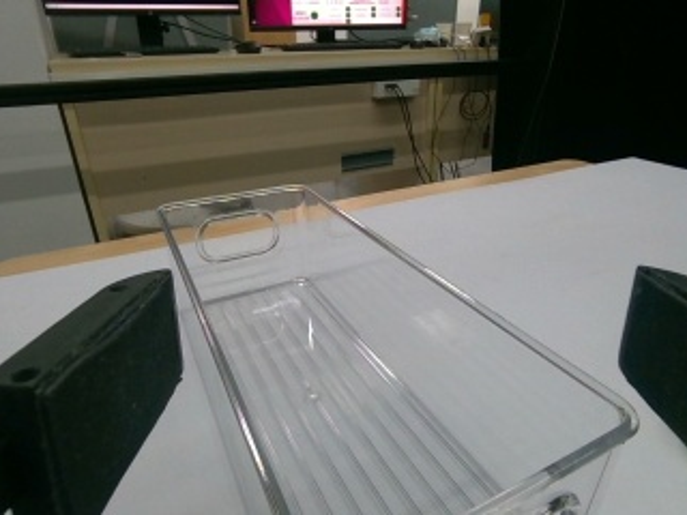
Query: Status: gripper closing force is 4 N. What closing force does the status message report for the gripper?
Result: The status message reports a closing force of 4 N.
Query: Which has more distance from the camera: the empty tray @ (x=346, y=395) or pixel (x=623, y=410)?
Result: empty tray @ (x=346, y=395)
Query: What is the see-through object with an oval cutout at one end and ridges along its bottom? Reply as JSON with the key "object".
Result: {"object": "clear plastic storage bin"}
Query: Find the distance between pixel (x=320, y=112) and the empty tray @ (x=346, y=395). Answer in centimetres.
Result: 139
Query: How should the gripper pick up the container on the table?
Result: Grip one of its side walls gently at the rim and lift it slowly, keeping it level.
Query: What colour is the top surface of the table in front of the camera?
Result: The table's top surface is white or very light grey.
